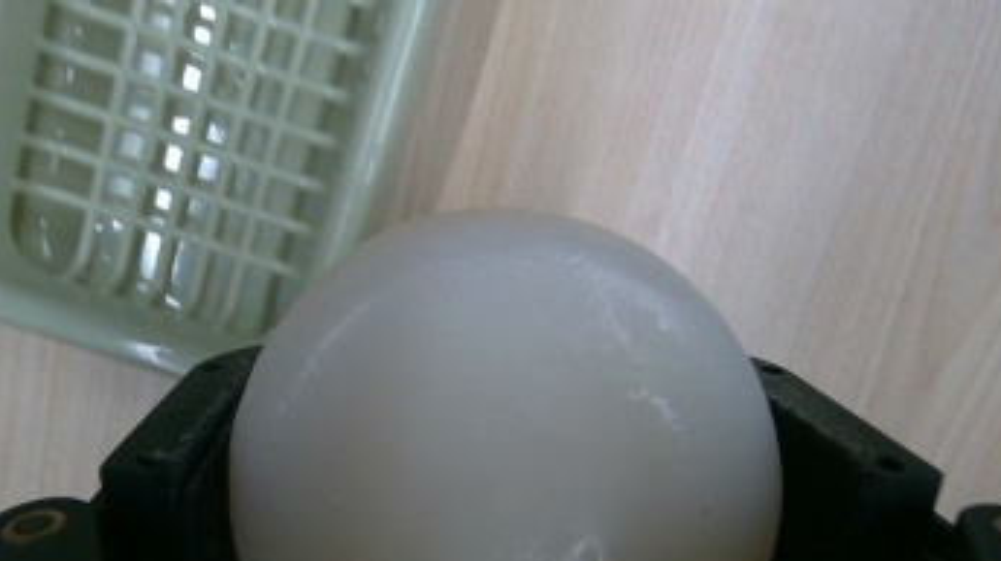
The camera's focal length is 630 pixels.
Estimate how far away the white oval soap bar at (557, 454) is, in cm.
7.3
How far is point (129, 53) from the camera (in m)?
0.13
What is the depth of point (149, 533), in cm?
6.7
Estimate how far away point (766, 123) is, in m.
0.15
